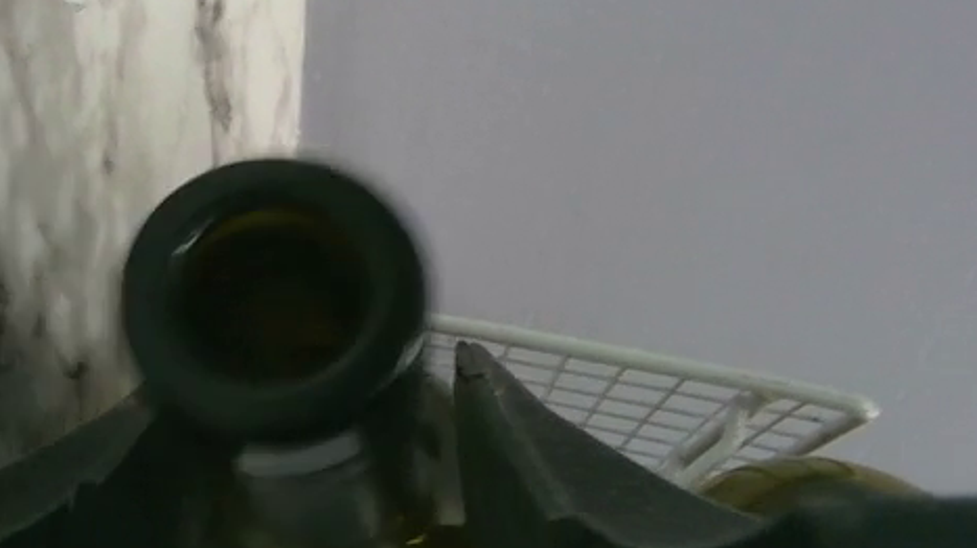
How far apart are the jaw tips and the dark green wine bottle at (273, 285)?
1: 0.059 m
2: 0.034 m
Answer:
1: 0.059 m
